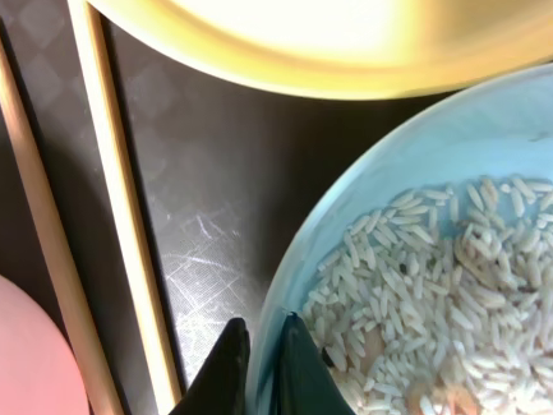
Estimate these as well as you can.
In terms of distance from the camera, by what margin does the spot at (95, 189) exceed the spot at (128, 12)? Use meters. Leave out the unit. 0.022
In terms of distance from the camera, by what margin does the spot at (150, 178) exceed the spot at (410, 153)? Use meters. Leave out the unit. 0.023
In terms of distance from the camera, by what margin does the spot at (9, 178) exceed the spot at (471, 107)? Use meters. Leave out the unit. 0.036
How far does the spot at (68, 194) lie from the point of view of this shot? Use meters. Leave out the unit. 0.121
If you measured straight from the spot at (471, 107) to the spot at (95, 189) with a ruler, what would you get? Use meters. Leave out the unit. 0.101
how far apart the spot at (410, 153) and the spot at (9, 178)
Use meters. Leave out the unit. 0.116
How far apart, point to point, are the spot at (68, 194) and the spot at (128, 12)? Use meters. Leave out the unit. 0.056
